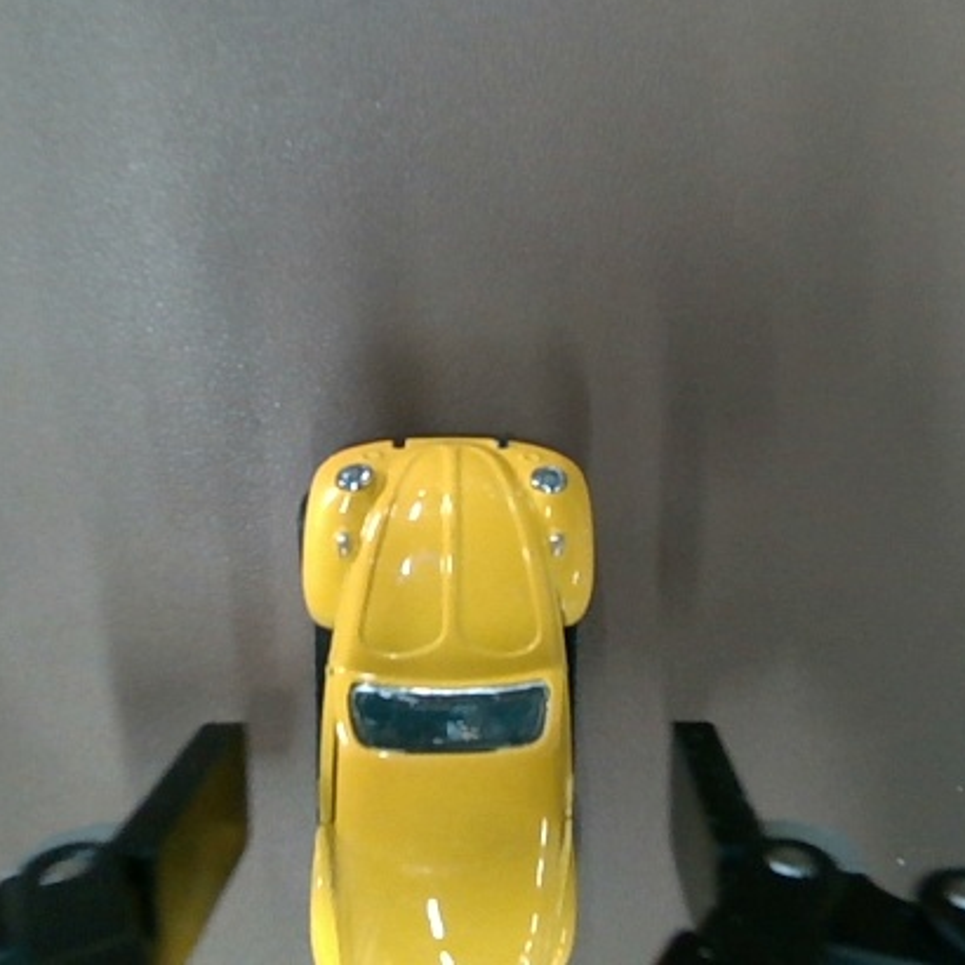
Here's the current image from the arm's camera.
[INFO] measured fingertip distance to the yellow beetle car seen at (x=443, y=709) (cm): 3.9
